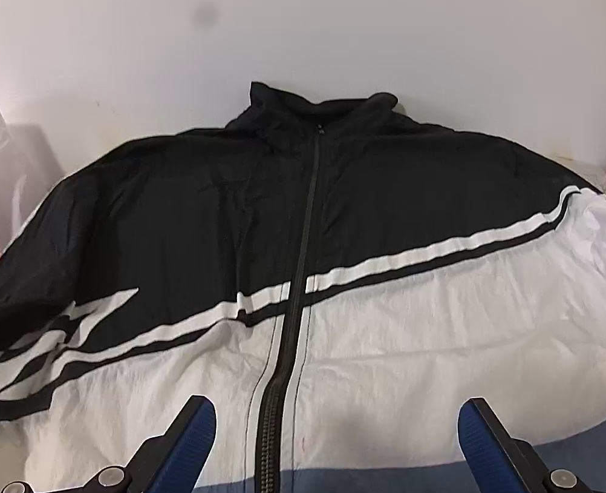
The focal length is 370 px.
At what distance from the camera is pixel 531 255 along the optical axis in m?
0.303

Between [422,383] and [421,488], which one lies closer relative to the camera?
[421,488]

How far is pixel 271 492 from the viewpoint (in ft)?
0.477

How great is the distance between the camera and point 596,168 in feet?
1.585

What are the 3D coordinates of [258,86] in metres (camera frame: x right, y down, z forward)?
(-0.063, -0.219, 0.478)

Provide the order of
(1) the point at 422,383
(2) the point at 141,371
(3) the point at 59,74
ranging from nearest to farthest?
(1) the point at 422,383
(2) the point at 141,371
(3) the point at 59,74

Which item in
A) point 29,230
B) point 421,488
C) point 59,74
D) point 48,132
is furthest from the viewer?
point 48,132

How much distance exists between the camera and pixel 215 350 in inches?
9.16

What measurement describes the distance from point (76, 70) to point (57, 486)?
56.7 cm

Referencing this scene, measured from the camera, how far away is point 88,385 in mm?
213

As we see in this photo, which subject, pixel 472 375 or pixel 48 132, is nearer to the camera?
pixel 472 375

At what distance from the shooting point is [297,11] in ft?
1.401

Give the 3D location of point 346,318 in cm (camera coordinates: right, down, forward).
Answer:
(3.1, 5.1, 26.2)

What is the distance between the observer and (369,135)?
463 millimetres

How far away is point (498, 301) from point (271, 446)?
0.671 ft

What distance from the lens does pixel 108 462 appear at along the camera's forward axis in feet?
0.579

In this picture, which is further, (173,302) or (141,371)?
(173,302)

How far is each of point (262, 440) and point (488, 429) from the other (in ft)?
0.392

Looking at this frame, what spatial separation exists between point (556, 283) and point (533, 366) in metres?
0.114

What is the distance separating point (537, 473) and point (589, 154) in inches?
25.44

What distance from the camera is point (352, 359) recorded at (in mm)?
220

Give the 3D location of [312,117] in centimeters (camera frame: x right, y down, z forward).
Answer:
(1.0, -17.9, 49.9)
